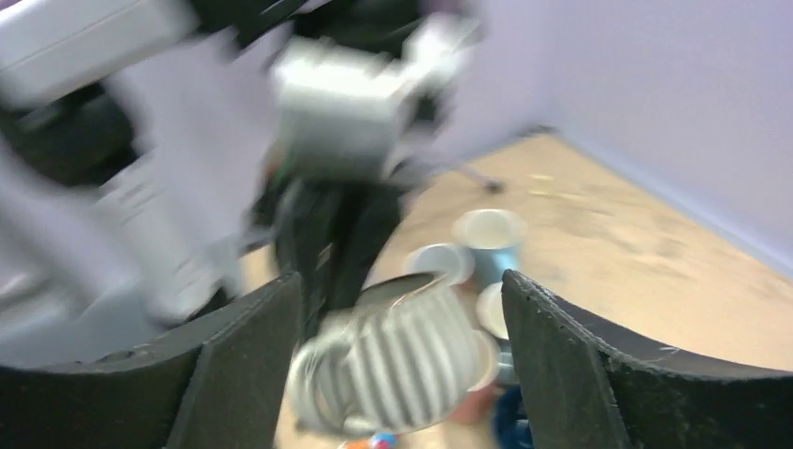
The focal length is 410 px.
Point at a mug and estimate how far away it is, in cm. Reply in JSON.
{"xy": [383, 374], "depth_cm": 19.8}
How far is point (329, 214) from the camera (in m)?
0.188
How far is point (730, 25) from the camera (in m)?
0.513
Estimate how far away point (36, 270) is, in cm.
68.3
